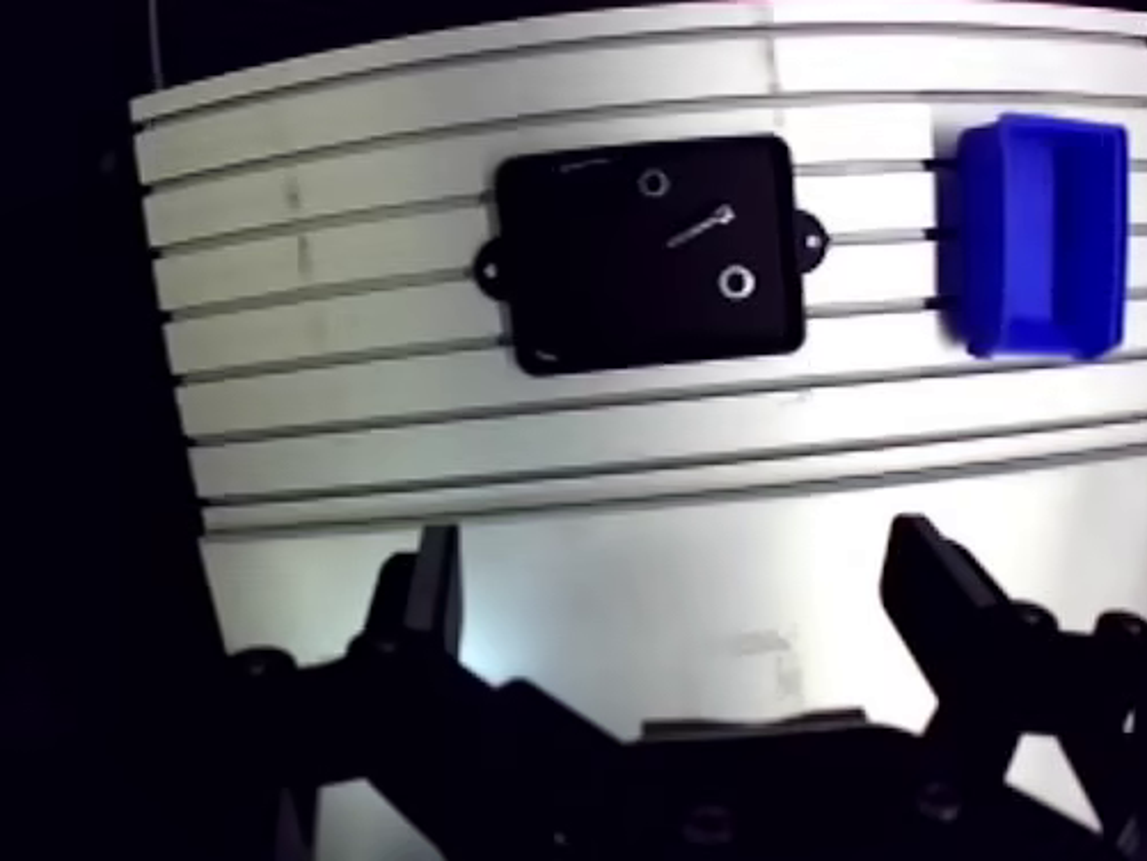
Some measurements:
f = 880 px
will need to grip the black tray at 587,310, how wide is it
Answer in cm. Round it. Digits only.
15
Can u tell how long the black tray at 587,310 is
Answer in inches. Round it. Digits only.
10
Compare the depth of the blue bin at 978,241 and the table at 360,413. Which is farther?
table
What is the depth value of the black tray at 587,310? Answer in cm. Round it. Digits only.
59
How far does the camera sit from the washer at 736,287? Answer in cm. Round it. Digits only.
58
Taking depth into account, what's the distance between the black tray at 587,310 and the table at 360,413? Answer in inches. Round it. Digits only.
7
